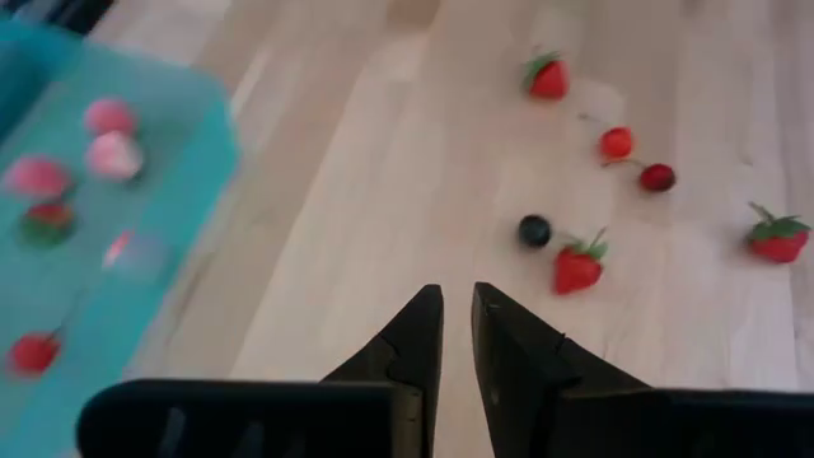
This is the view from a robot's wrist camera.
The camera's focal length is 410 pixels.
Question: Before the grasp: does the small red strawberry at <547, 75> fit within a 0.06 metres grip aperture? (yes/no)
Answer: Yes

